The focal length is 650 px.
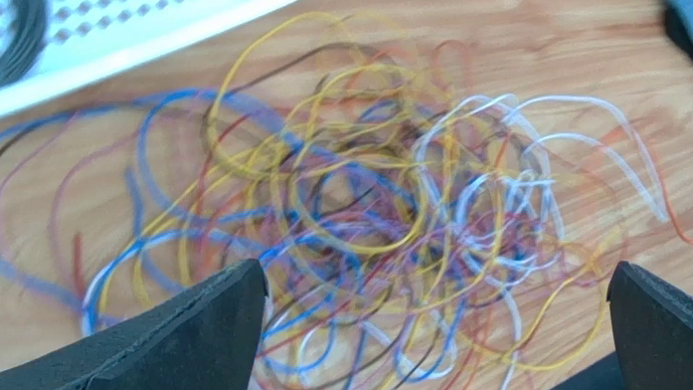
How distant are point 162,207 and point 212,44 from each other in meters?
0.109

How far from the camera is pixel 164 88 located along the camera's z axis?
39.5cm

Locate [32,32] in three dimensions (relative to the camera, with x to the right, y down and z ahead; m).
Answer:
(-0.162, -0.085, 0.362)

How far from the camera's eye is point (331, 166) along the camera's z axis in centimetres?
41.4

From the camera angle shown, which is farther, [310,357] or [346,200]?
[346,200]

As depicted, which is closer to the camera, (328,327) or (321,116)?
(328,327)

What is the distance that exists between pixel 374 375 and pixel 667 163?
0.347 metres

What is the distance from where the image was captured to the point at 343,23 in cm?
45.6

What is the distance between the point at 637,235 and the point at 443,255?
7.85 inches

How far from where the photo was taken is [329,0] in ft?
1.502

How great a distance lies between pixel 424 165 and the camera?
0.430 metres

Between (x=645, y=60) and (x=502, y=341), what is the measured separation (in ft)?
1.066

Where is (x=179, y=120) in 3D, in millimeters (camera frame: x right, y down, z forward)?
(-95, -43, 391)

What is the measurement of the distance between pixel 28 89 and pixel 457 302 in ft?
0.893

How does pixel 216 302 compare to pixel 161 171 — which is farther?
pixel 161 171

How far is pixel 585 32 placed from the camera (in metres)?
0.556

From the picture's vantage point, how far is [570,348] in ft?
1.480

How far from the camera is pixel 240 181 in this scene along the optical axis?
394 mm

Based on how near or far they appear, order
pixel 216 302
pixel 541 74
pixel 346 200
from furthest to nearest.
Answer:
pixel 541 74 > pixel 346 200 > pixel 216 302

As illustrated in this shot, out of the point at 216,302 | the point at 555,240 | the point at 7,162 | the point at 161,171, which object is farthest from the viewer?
the point at 555,240

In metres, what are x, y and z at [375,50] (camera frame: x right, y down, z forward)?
(0.022, -0.103, 0.461)

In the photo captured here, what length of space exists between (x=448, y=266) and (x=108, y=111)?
0.732 feet

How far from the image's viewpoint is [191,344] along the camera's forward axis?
109 mm
